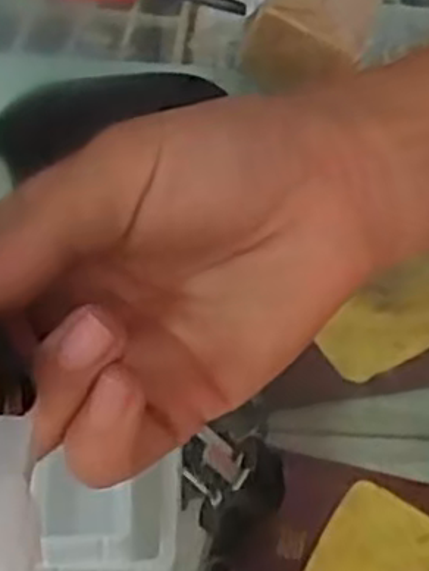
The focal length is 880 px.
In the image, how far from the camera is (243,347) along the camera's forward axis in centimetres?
20.7

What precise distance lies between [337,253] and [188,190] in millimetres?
43

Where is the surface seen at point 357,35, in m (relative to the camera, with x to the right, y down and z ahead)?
(0.082, -0.143, 0.486)

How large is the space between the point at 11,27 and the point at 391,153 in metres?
0.67

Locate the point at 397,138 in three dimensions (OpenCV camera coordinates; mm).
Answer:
(48, -39, 226)

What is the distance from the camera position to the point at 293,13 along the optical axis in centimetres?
46.7

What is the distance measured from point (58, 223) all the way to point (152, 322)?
3.6 cm

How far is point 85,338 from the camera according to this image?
0.548 ft

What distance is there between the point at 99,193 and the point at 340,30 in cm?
33.2

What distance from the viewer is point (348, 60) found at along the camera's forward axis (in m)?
0.47

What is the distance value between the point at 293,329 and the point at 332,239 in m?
0.02

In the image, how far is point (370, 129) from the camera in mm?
222

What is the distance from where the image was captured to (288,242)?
208mm

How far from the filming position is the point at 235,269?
20.9 centimetres

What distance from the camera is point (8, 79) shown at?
55.5 cm

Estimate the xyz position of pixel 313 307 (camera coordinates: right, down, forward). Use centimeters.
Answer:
(2.4, 0.5, 21.0)

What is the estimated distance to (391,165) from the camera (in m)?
0.22
